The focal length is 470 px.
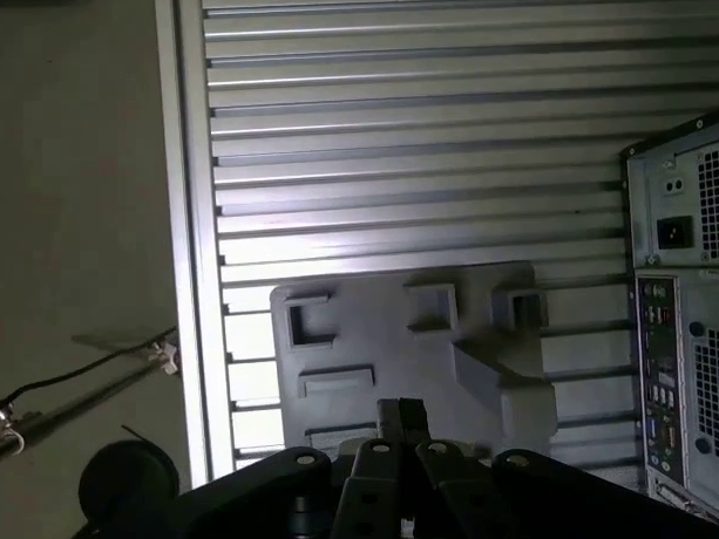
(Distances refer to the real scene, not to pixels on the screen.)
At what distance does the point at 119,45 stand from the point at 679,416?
136.7cm

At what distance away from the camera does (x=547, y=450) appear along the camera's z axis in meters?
0.385

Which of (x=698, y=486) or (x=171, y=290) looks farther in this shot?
(x=171, y=290)

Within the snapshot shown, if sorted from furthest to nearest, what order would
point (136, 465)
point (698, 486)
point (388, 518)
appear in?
1. point (136, 465)
2. point (698, 486)
3. point (388, 518)

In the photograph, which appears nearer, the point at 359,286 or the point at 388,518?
the point at 388,518

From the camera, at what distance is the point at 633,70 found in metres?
0.389

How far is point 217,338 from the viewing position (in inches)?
14.73

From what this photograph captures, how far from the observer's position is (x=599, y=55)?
38.7 cm

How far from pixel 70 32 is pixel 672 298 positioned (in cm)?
141.1

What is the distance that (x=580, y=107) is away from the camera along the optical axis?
38.7cm

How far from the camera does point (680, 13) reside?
389 millimetres

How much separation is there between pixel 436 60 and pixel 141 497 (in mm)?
1231

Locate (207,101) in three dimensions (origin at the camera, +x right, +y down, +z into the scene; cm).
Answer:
(-12.4, -13.7, 37.7)

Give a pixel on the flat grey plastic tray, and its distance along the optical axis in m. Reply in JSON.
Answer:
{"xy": [374, 340], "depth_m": 0.373}

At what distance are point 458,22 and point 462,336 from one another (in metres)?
0.259

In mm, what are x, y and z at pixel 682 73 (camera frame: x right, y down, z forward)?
(274, -167, 390)

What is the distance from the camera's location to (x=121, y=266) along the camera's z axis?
3.820 ft

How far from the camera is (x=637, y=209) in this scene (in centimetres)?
38.0
